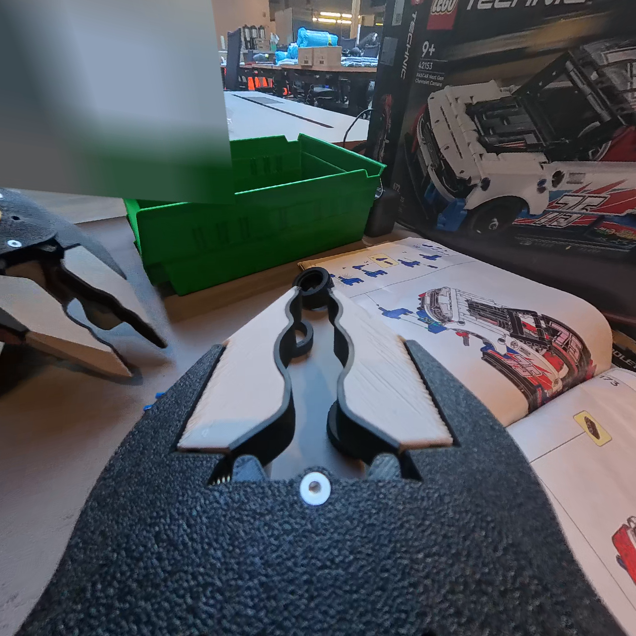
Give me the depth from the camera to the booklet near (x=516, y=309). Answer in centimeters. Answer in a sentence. From the viewpoint of this photo, the booklet near (x=516, y=309) is 23.8 cm away.
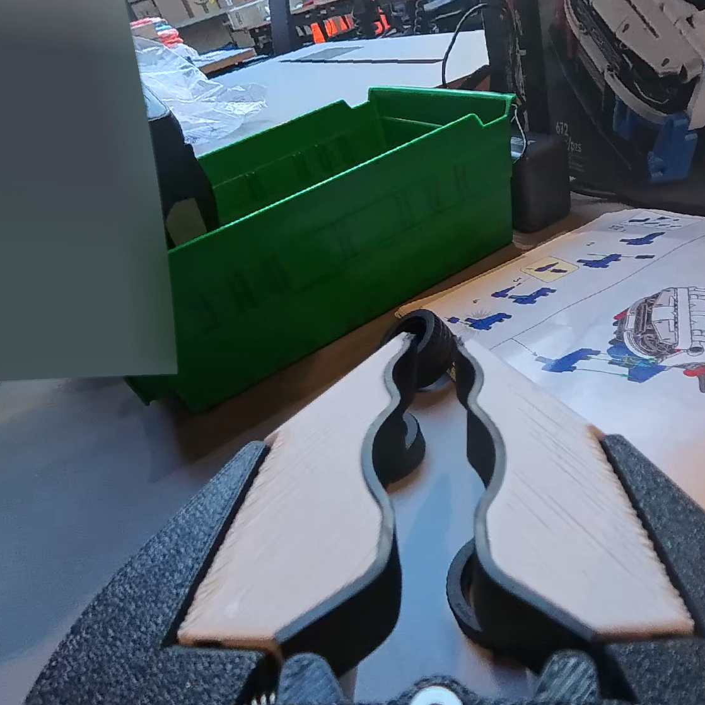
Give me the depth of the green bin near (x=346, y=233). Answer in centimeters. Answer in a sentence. From the viewpoint of this photo, the green bin near (x=346, y=233) is 32.7 cm away.
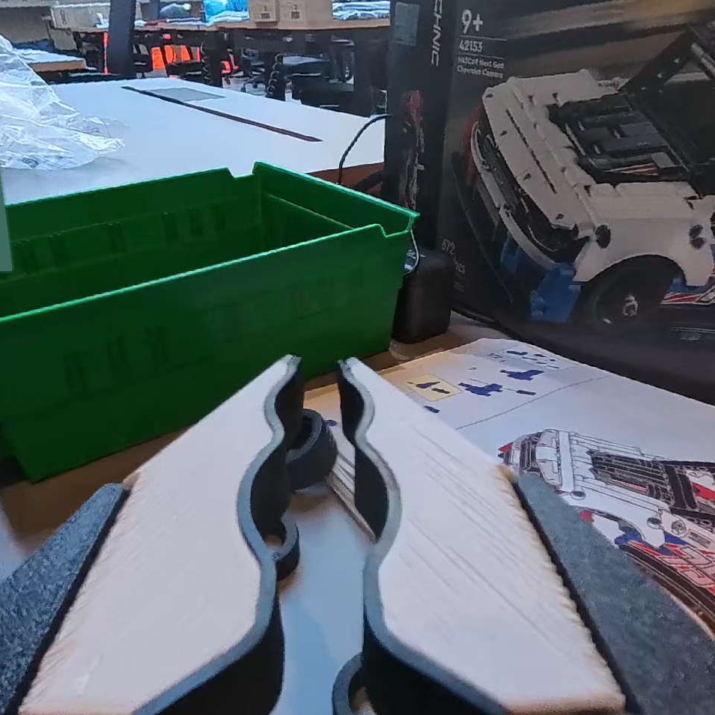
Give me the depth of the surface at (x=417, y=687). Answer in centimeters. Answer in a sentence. From the viewpoint of this photo, the surface at (x=417, y=687) is 6.6 cm away.
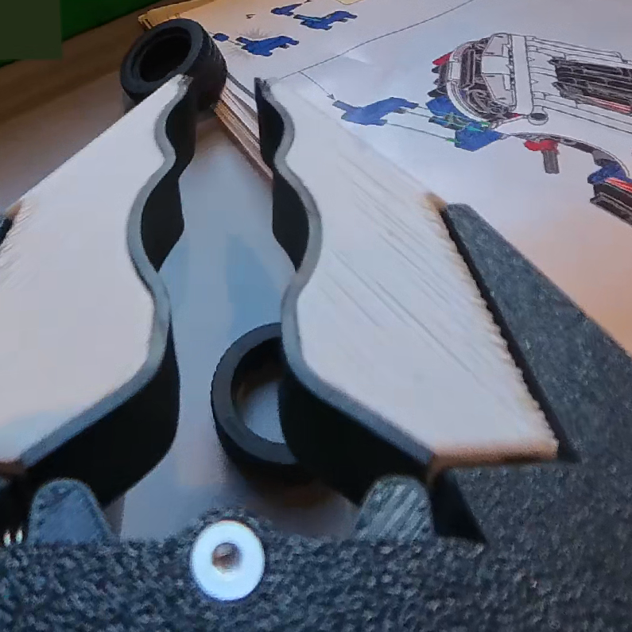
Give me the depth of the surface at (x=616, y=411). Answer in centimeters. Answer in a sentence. From the viewpoint of this photo, the surface at (x=616, y=411) is 7.7 cm away.
